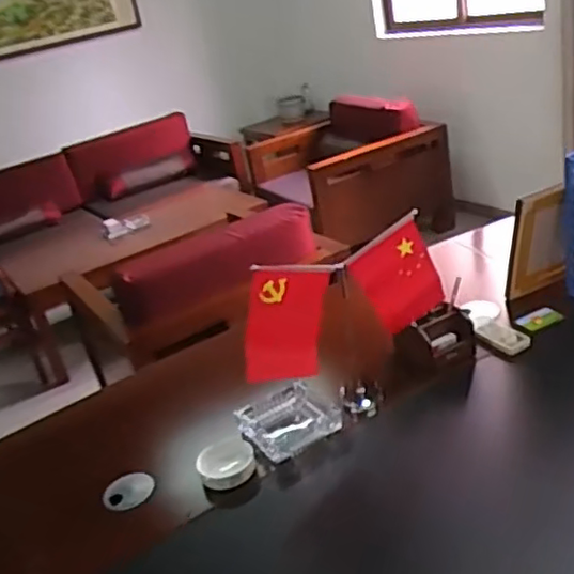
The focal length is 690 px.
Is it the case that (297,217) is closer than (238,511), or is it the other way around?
(238,511)

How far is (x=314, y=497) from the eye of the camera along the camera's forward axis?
112.1 centimetres

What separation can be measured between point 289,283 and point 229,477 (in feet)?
1.092

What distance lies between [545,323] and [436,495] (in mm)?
440

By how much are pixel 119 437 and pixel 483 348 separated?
855mm

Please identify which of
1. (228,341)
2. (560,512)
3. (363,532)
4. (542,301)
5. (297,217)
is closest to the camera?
(363,532)

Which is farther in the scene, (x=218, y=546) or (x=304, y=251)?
(x=304, y=251)

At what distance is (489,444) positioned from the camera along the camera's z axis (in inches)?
50.64

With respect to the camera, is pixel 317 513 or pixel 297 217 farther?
pixel 297 217

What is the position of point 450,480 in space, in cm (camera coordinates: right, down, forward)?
(29.8, 35.3, 125.0)

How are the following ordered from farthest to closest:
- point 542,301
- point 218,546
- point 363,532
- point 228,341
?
point 228,341 > point 542,301 > point 363,532 > point 218,546

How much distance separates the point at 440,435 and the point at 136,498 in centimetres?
54.5

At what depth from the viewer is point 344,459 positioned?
116.4 centimetres

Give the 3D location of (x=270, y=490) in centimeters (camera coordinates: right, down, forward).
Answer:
(-2.5, 32.2, 108.2)

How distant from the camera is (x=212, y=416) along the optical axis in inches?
69.91

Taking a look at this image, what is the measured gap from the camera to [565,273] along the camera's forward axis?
1458 millimetres

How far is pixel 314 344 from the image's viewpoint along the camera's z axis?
122.7 centimetres

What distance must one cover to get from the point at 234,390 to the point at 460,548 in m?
0.743

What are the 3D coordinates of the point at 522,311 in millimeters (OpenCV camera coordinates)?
(498, 52, 1456)

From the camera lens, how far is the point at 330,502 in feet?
3.738

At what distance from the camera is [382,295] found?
46.94 inches

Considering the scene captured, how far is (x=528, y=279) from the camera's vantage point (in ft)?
4.780

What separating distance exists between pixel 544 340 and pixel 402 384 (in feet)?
1.123
